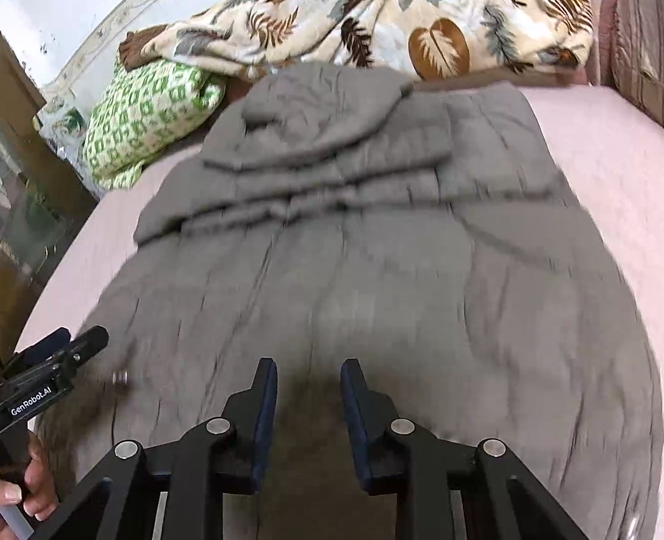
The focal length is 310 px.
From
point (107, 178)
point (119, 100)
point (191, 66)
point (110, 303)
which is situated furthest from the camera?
point (107, 178)

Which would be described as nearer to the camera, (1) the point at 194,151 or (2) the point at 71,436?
(2) the point at 71,436

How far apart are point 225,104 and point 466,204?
616mm

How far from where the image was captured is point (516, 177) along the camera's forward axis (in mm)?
209

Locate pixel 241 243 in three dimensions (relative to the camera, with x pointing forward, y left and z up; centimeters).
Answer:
(28.6, 8.6, 2.6)

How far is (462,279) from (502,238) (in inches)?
1.80

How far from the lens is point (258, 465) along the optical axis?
2.57 inches

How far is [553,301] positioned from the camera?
0.468ft

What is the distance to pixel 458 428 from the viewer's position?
12.4 centimetres

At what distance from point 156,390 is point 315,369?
0.426 ft

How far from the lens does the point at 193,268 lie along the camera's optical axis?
28.2 cm

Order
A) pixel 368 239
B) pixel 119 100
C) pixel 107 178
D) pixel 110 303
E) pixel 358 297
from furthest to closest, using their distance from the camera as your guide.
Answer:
pixel 107 178
pixel 119 100
pixel 110 303
pixel 368 239
pixel 358 297

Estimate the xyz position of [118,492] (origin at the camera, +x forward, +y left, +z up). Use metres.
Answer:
(0.042, 0.047, -0.049)

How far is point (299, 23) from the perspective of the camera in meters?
0.48

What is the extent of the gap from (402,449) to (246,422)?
0.04 metres

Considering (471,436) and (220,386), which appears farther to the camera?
(220,386)

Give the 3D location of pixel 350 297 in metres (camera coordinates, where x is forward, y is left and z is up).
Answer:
(0.200, -0.012, -0.018)

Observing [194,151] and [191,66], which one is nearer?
[191,66]

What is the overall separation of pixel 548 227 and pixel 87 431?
41.3 cm

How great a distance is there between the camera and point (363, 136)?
26.6cm

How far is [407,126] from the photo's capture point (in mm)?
250

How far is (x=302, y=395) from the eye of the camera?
0.16 metres

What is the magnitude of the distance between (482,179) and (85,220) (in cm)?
138.7
